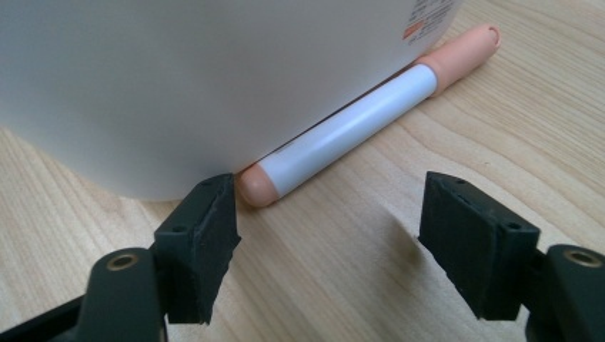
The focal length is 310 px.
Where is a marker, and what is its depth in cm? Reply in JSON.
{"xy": [288, 167], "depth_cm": 10.5}
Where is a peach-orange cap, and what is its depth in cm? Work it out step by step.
Pixel: (463, 53)
Opposite edges: (452, 40), (469, 71)
Apparent size = sqrt((469 - 452)^2 + (71 - 40)^2) = 35 px
Real size ≈ 1.5 cm
Distance from the camera = focal length * real size / apparent size = 310 * 1.5 / 35 = 13.3 cm
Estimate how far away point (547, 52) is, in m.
0.15
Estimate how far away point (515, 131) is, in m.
0.13
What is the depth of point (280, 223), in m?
0.11
